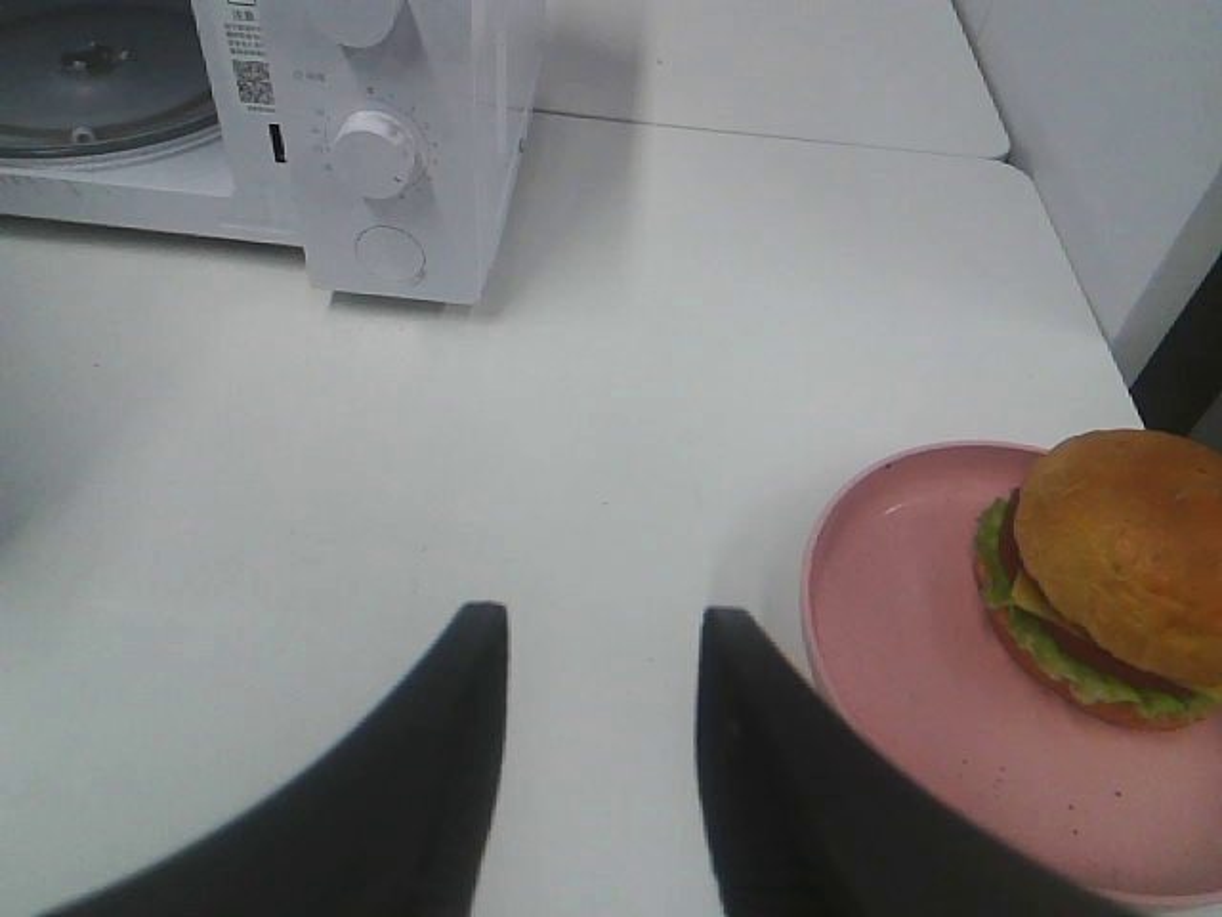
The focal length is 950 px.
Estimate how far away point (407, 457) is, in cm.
42.9
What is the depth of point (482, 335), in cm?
48.9
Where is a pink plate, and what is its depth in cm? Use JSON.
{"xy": [1110, 803], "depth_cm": 33.0}
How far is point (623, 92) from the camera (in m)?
0.677
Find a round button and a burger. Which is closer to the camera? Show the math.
Round button: at (388, 249), depth ≈ 44.2 cm
Burger: at (1100, 554), depth ≈ 30.6 cm
Comparison: 30.6 < 44.2
Closer to the camera: burger
